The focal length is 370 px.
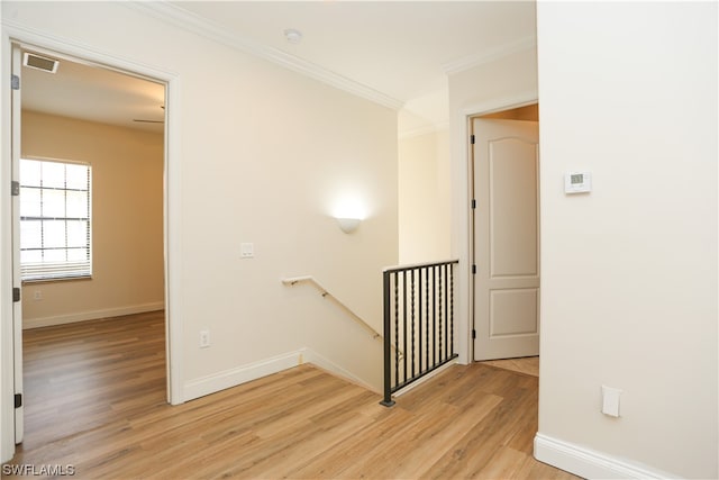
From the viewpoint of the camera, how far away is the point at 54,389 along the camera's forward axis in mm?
2898

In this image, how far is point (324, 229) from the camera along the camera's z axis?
369cm

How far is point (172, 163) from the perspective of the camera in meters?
2.60

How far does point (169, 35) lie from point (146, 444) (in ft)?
8.76

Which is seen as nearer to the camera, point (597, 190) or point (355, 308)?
point (597, 190)

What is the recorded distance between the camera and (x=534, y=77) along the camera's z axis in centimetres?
308

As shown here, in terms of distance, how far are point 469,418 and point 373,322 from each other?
1992 millimetres

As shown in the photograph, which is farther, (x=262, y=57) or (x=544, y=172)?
(x=262, y=57)

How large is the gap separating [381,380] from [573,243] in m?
3.11

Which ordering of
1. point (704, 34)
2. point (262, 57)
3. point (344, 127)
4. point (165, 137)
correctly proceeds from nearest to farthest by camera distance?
1. point (704, 34)
2. point (165, 137)
3. point (262, 57)
4. point (344, 127)

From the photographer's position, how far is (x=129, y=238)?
18.7 ft

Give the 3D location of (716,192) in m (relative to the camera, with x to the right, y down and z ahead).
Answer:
(1.46, -0.19, 1.51)

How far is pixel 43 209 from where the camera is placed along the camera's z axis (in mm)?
5066

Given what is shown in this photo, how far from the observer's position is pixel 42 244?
5078 mm

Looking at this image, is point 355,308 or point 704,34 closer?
point 704,34

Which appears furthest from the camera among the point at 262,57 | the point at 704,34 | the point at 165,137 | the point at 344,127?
the point at 344,127

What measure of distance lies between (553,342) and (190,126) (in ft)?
9.01

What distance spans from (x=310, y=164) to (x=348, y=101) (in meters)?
0.92

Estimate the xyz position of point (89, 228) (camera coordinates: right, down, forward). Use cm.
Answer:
(-396, -16, 538)

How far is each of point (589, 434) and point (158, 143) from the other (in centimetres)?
654

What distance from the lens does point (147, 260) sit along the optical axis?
5.88 metres

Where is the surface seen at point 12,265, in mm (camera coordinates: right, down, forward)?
(-1920, 143, 2031)

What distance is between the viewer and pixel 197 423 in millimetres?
2363
